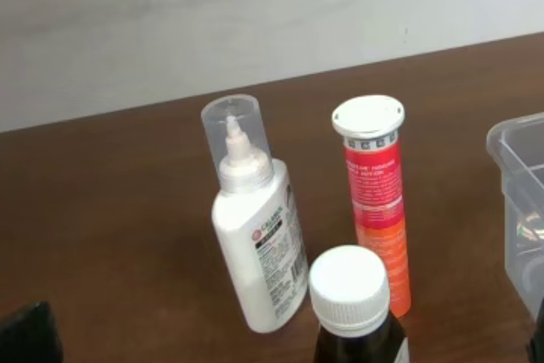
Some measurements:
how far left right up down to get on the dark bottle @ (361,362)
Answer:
2 cm right, 8 cm down
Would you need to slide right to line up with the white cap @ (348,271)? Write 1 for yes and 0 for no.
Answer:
1
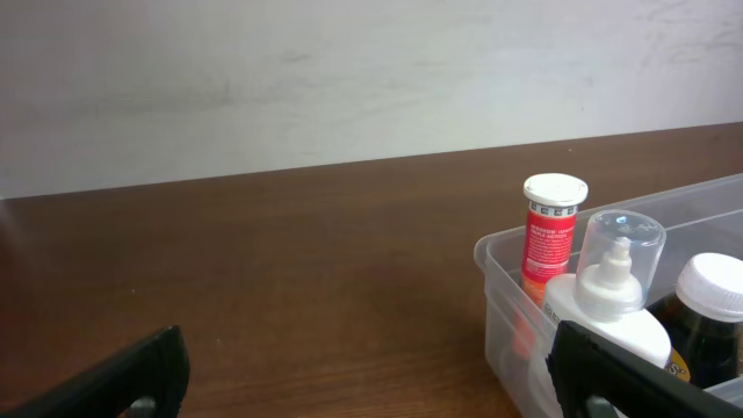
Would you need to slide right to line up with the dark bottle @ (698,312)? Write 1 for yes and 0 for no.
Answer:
1
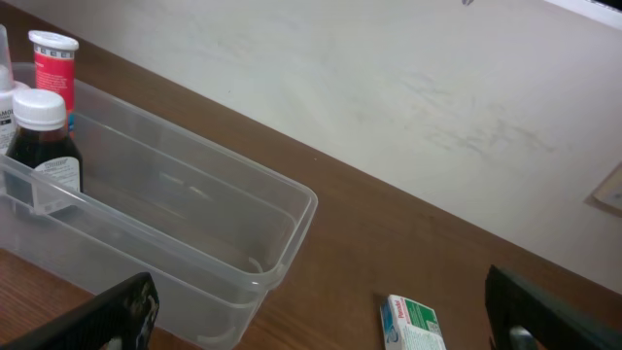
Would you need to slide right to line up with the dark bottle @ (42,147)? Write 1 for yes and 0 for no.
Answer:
0
